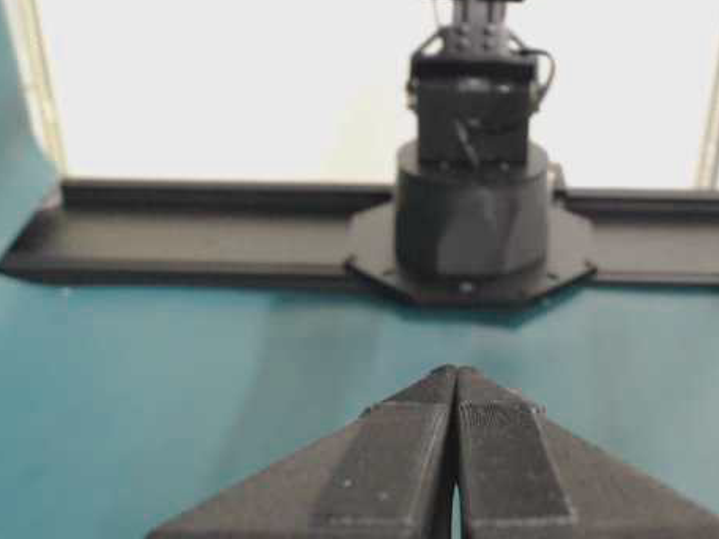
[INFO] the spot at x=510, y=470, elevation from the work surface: 31.0 centimetres
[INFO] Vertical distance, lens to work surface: 36.3 centimetres
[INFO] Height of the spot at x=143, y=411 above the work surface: 0.0 centimetres
